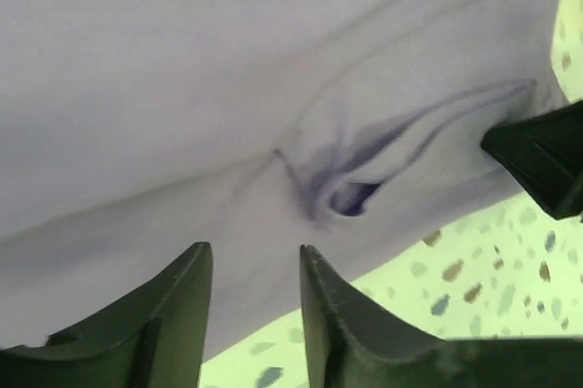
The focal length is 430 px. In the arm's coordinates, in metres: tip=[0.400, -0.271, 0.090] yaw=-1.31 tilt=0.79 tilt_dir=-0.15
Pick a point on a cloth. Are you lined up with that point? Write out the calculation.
Cloth: at (257, 86)
Where the gripper would land if it went straight down: (203, 210)
Offset right in the picture ≈ 0.029 m
Offset up in the picture ≈ 0.064 m
Picture right, in the arm's axes = (cos(yaw), sin(yaw)) = (cos(-1.31), sin(-1.31)) = (0.258, -0.966)
Picture up, in the arm's axes = (-sin(yaw), cos(yaw)) = (0.966, 0.258)
Move = offset right · picture right + offset up · picture up = 0.029 · (0.258, -0.966) + 0.064 · (0.966, 0.258) = (0.069, -0.012) m
Target = tip + move = (0.400, -0.271) + (0.069, -0.012) = (0.469, -0.283) m
Length of the move = √(0.069² + (-0.012)²) = 0.070 m
Lined up (within 0.02 m)? 0.070 ≥ 0.02, so no
